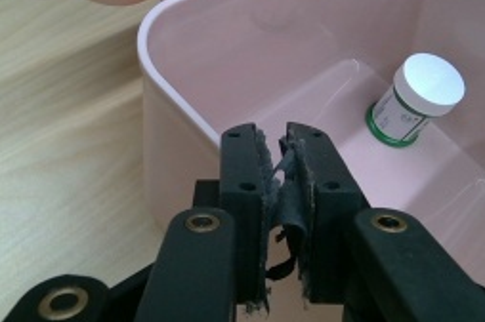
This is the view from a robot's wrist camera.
How wide does the white round cap measure (inches)? Approximately 1.5 inches
